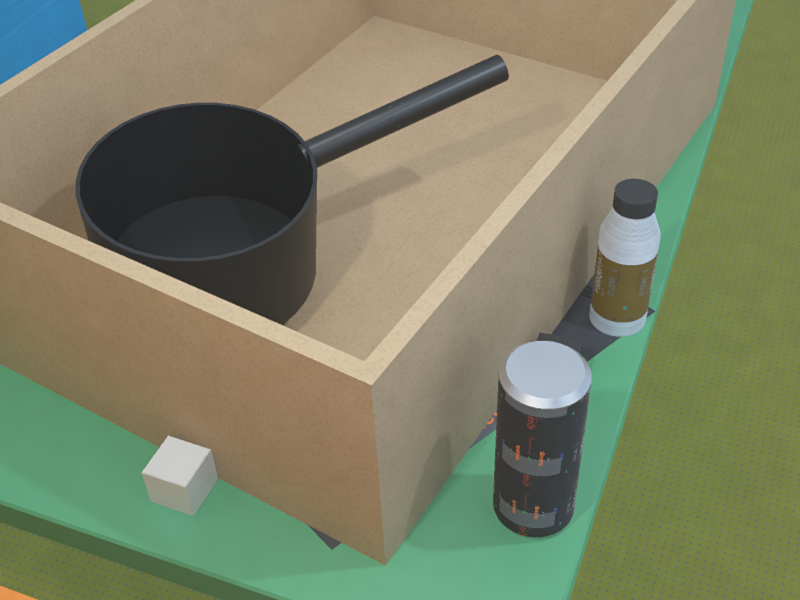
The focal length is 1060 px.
Can you tell me whether the can at x=539, y=437 or the pot at x=235, y=190 is closer to the camera?

can

Which is further off, point x=570, y=101 or the bottle at x=626, y=260?

point x=570, y=101

need distance the bottle at x=626, y=260 to the can at x=539, y=437
[inches] Leave out the unit.

7.9

Depth to point x=447, y=577, please. [inches] Leave out the unit.

26.1

If I'm looking through this camera, how far away is the cube at x=180, y=475 (inches)? Leave out the unit.

27.1

how much further back is point x=0, y=75 compared to point x=555, y=356
[inches] Leave out the unit.

63.0

